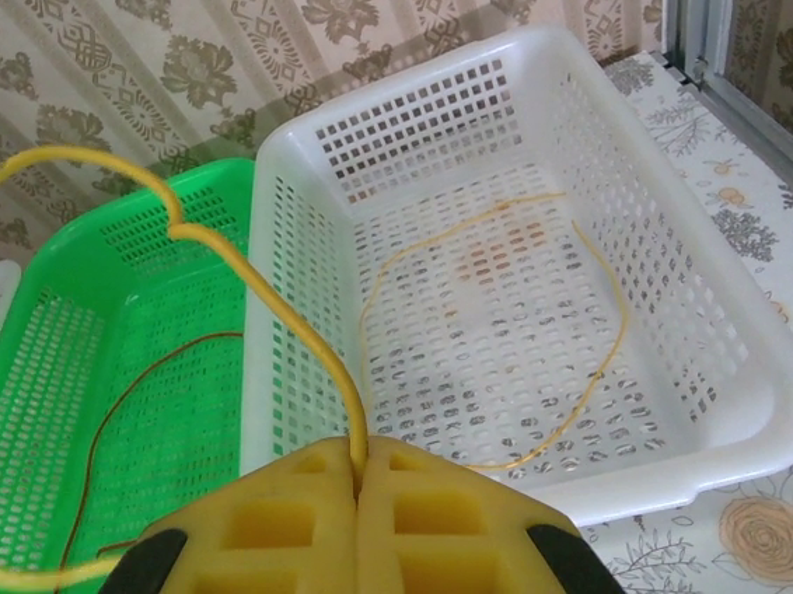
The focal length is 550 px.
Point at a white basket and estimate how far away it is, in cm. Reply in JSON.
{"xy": [492, 327], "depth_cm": 39.4}
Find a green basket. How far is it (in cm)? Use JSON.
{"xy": [112, 296], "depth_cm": 56.7}
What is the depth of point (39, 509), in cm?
42.9
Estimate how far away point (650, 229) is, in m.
0.31
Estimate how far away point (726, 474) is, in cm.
20.6
